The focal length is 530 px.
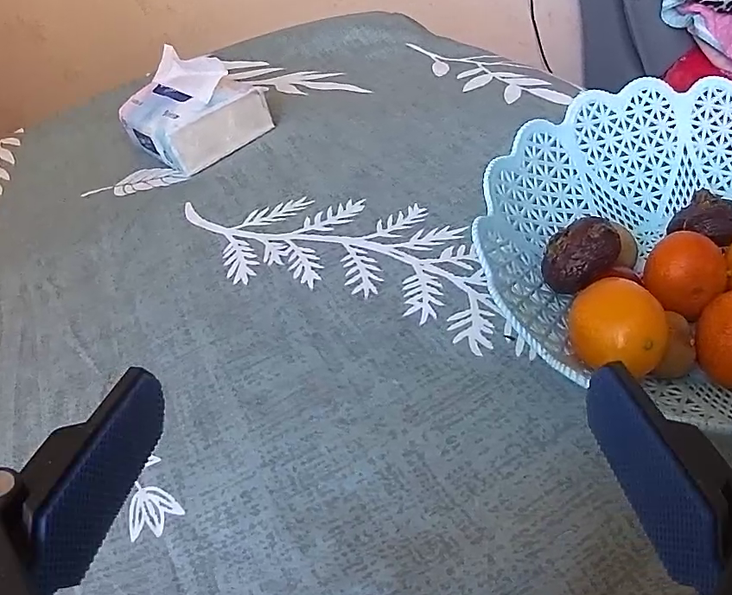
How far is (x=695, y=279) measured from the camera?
0.189m

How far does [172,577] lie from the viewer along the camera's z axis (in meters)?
0.177

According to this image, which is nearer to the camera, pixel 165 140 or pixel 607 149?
pixel 607 149

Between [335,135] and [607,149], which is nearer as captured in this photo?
[607,149]

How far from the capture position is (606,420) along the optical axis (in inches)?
4.03

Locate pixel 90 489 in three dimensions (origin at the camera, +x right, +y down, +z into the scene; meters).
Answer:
(-0.047, 0.035, 0.080)

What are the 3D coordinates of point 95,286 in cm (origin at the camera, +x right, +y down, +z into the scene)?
(-17.8, -0.2, 32.0)

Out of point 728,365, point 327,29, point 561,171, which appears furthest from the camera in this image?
point 327,29

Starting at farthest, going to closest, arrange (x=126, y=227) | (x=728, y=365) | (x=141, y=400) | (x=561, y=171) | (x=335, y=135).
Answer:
(x=335, y=135)
(x=126, y=227)
(x=561, y=171)
(x=728, y=365)
(x=141, y=400)

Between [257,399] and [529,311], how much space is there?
0.125 metres

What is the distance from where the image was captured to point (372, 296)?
10.71 inches

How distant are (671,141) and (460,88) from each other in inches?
8.22

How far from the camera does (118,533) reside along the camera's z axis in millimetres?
193

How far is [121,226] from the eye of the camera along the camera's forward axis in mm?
365

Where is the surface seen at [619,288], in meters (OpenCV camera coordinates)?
(0.092, -0.001, 0.179)

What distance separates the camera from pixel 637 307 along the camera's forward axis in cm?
17.1

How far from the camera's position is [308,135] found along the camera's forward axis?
0.410m

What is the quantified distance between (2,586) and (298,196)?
32.0 centimetres

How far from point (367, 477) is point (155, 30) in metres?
1.137

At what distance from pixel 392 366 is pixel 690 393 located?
0.130 m

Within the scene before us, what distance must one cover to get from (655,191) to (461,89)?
212 millimetres

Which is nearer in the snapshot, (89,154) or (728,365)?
(728,365)

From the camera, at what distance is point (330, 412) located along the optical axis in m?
0.224
